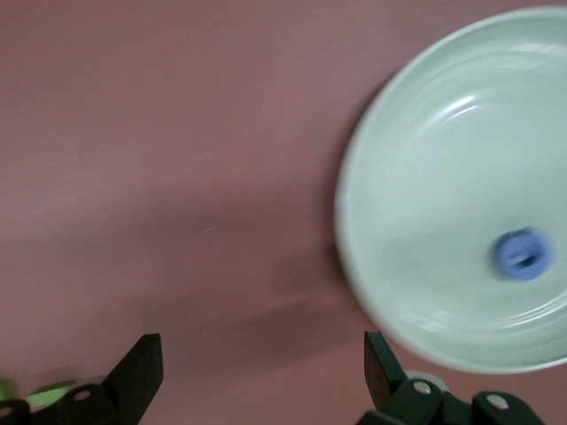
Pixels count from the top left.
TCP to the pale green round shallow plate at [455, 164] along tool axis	4.7 centimetres
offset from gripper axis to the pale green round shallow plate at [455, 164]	right: 11.2 centimetres, up: 8.4 centimetres
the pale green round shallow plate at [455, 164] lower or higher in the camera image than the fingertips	higher
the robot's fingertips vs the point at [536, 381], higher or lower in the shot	higher
